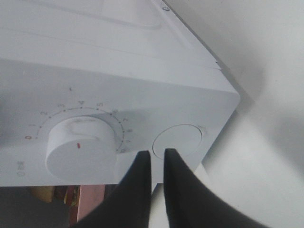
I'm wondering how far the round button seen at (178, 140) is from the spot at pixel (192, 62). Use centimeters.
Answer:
approx 5.4 centimeters
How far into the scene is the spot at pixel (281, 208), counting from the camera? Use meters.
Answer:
Depth: 0.137 meters.
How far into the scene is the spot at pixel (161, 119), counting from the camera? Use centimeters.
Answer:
About 14.3 centimeters from the camera.
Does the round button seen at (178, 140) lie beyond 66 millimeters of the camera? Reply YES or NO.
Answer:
YES
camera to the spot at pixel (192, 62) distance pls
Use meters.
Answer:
The camera is 0.164 meters from the spot at pixel (192, 62).
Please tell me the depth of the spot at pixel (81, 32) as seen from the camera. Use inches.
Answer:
Roughly 5.7 inches.
